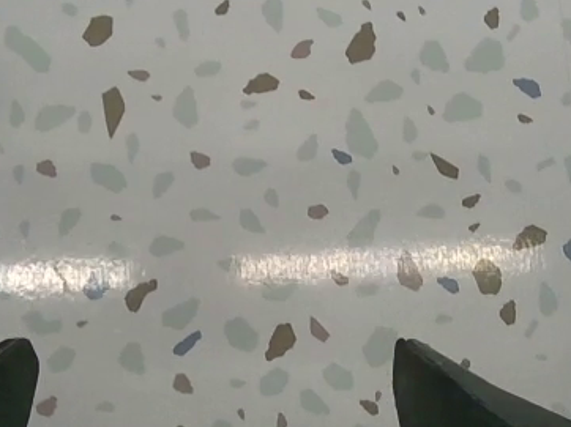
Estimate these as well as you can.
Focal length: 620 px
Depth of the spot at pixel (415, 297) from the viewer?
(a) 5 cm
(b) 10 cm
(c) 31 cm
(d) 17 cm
c
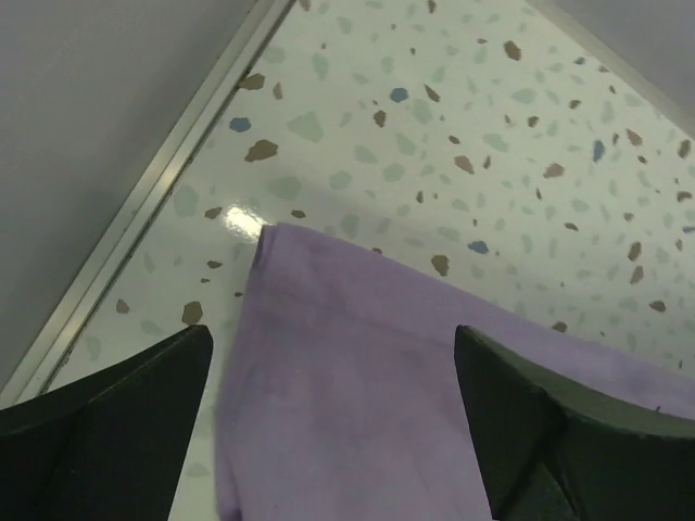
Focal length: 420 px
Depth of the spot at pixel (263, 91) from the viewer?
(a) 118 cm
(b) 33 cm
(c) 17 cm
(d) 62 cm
b
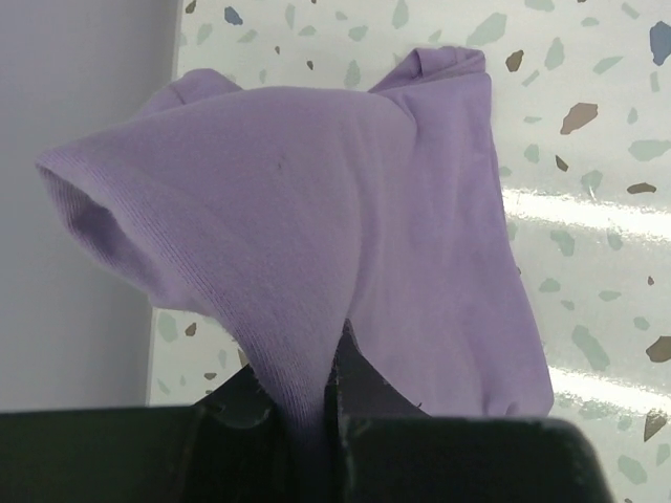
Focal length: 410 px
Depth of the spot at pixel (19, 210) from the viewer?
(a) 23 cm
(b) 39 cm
a
